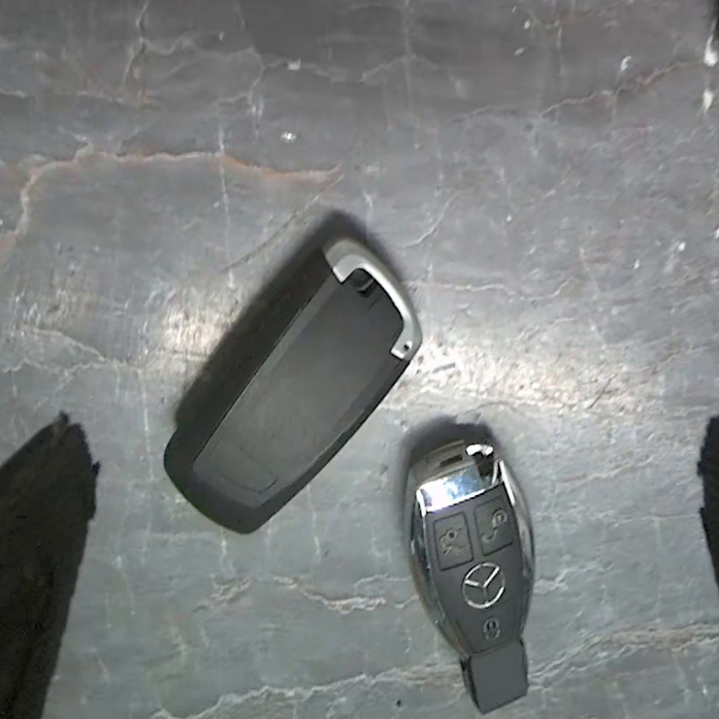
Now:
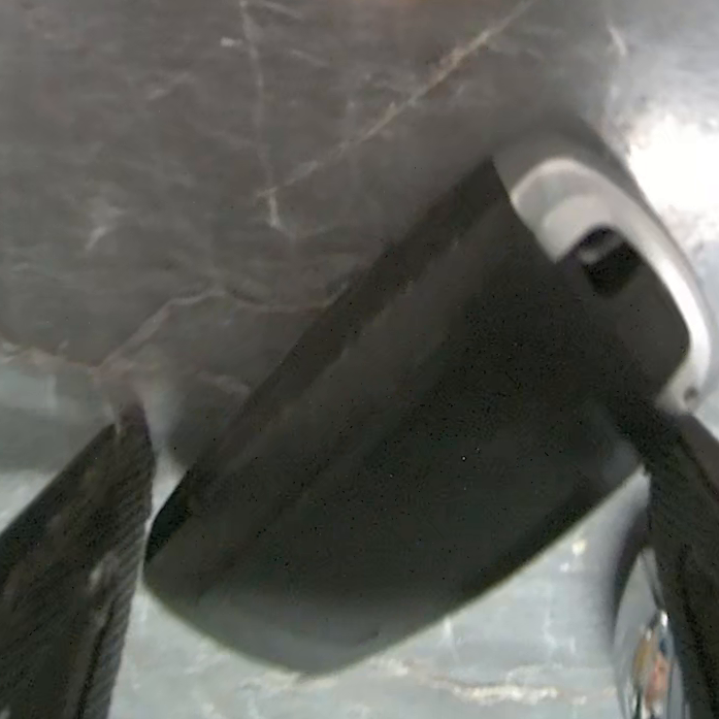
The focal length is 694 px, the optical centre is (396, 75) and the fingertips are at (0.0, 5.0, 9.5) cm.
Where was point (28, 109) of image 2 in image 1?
[133, 236]
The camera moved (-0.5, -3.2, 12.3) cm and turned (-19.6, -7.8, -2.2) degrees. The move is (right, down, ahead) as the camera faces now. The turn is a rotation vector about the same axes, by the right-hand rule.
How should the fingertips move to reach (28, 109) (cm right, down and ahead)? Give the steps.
Same point in image 1: (133, 236)
Lens distortion: small
Without the rotation = (133, 236) rotated by (19.6, 7.8, 2.2) degrees = (239, -14)
Shift in x = 239 - 28 = 211 px
Pixels from centre = 239 - 396 = -157 px
Depth = (focal length · move right - pixels from centre · move ahead) / shift = (694 · (-0.5) - (-157) · 12.3) / 211 = (-347 - (-1931.1)) / 211 = 1584.1 / 211 = 7.5 cm
Right of the camera = (x - centre x) · depth / focal length = (28 - 396) · 7.5 / 694 = -4.0 cm
Down from the camera = (y - centre y) · depth / focal length = (109 - 75) · 7.5 / 694 = 0.4 cm
From the fingertips = (right, down, depth) - fingertips = (-4.0, 0.4, 7.5) - (0.0, 5.0, 9.5) = (-4.0, -4.6, -2.0) cm
Would closing now pinch that exact spot? no
